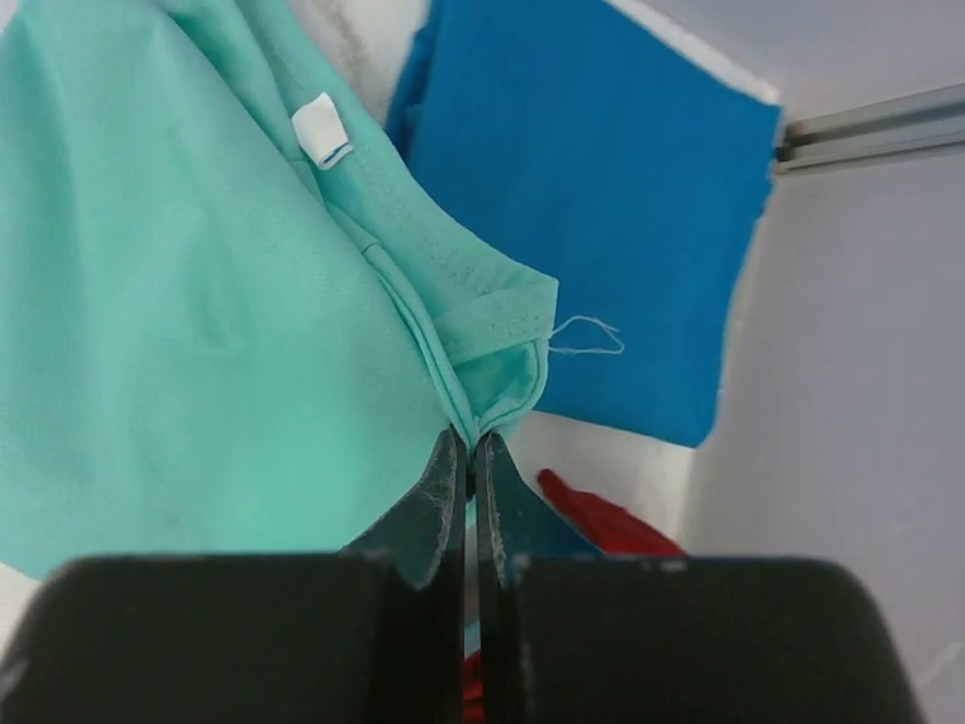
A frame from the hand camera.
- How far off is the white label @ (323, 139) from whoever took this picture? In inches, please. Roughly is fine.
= 8
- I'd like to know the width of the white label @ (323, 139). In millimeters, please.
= 17
